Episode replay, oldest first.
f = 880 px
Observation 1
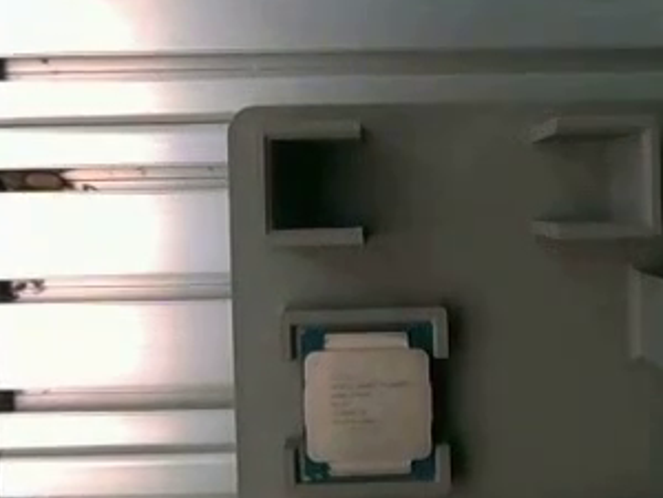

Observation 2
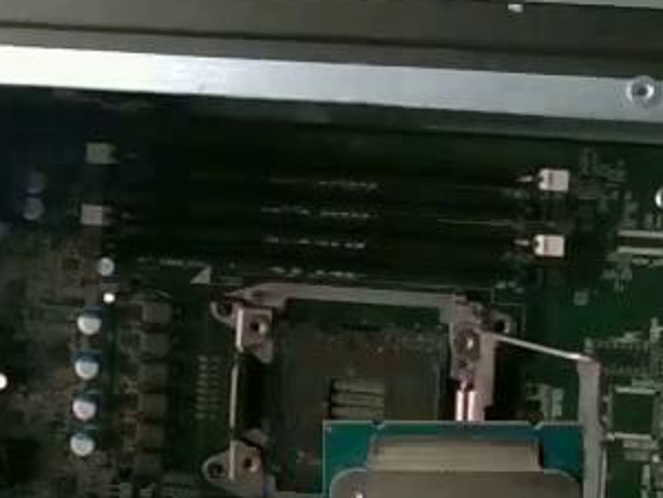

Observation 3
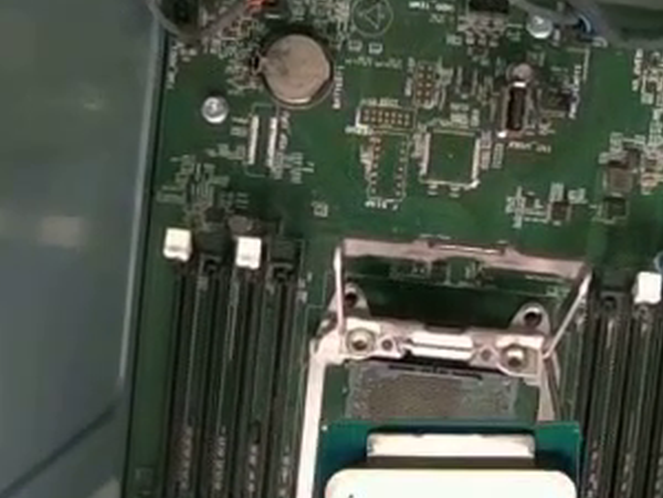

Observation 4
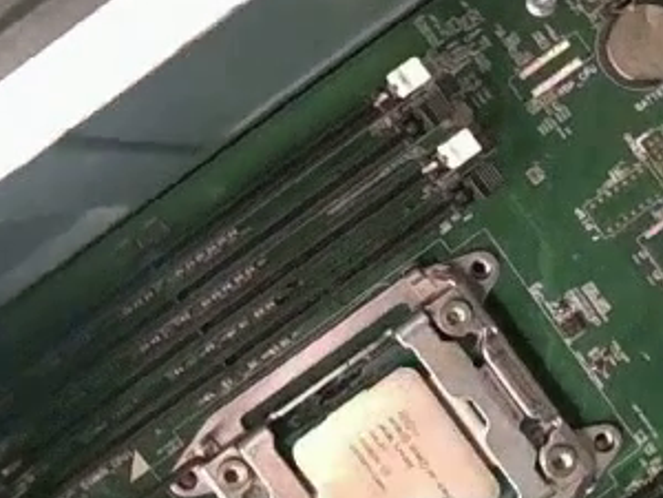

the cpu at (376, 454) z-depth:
22.7 centimetres
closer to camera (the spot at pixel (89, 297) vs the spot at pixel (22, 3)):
The spot at pixel (22, 3)
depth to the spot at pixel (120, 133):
14.7 centimetres
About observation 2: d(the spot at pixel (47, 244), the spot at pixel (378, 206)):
11.7 centimetres
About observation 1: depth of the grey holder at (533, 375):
31.0 centimetres
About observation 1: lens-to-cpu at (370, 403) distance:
29.8 centimetres
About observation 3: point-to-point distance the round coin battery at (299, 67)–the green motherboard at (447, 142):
5.0 centimetres
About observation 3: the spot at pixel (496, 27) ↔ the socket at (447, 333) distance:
9.4 centimetres
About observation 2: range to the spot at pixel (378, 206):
29.5 centimetres
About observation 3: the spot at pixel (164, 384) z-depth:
28.0 centimetres
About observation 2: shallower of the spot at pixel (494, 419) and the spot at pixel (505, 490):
The spot at pixel (505, 490)
